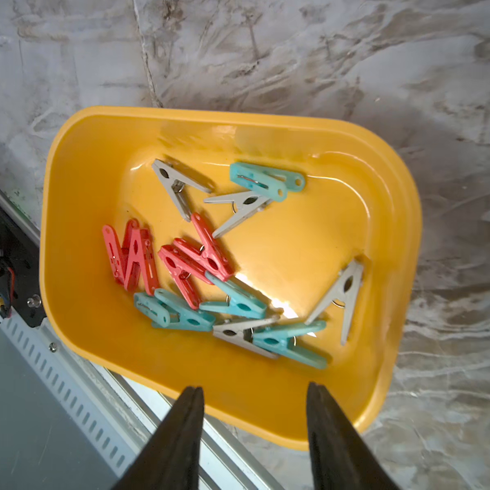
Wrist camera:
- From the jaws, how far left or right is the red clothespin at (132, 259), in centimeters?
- left: 11.1cm
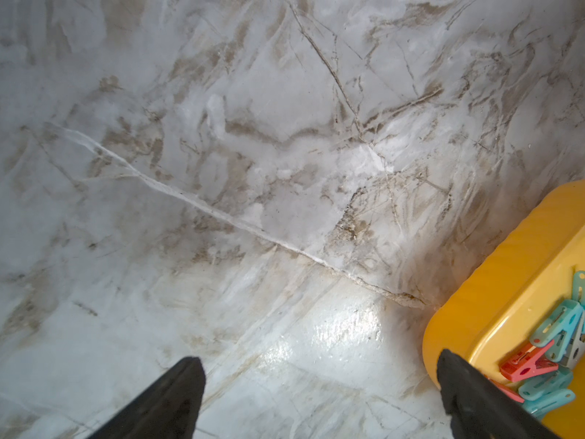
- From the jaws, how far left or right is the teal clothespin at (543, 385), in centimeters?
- right: 20.6cm
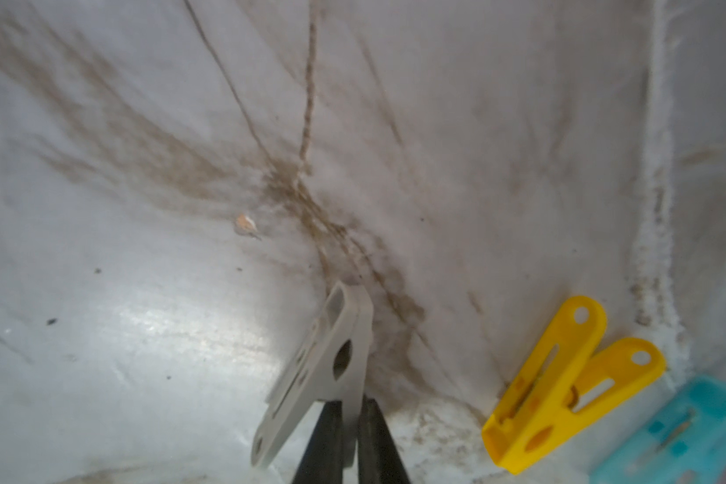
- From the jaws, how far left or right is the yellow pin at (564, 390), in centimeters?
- right: 5.9cm
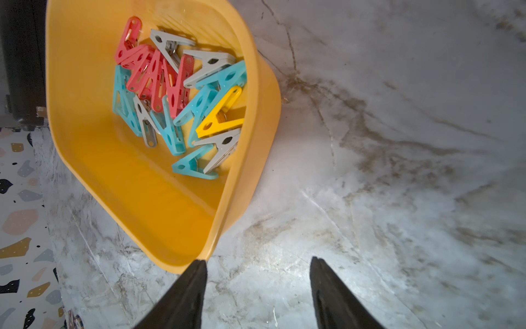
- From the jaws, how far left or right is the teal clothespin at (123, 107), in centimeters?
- left: 16.2cm
